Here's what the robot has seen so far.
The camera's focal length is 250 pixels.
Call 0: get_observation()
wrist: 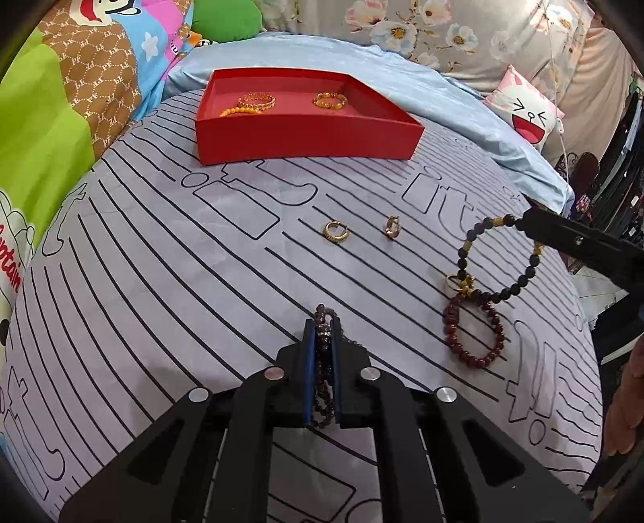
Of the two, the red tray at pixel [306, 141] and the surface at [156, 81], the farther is the surface at [156, 81].
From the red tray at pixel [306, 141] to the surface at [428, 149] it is 8.0 in.
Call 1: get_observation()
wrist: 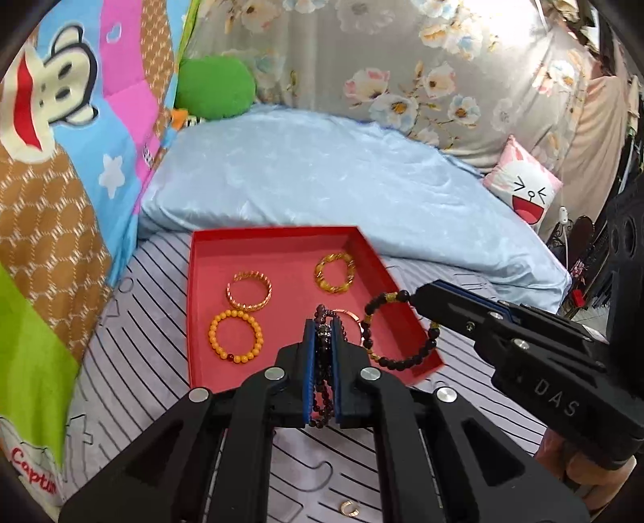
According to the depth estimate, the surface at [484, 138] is 36.3 in from the camera.
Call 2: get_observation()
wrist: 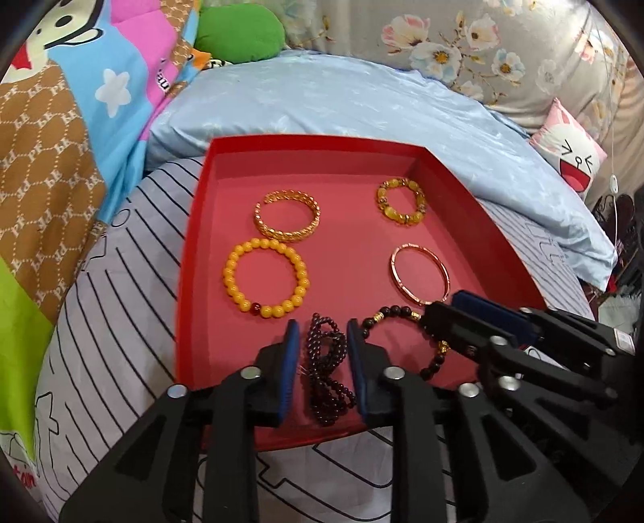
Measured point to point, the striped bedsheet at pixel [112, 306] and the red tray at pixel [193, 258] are 3.4 in apart.
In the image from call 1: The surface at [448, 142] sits 39.7 in from the camera.
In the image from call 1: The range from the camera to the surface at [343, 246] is 15.3 in.
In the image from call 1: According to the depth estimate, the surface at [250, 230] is 12.4 in from the camera.
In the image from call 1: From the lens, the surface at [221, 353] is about 8.8 in away.
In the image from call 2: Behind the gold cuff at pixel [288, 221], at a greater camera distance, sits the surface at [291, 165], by 1.3 in.
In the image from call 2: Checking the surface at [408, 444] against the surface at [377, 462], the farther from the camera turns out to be the surface at [377, 462].
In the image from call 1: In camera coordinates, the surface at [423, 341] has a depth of 9.9 in.
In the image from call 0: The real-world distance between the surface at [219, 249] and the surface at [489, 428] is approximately 6.7 in.
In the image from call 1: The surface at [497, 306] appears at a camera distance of 4.3 in.
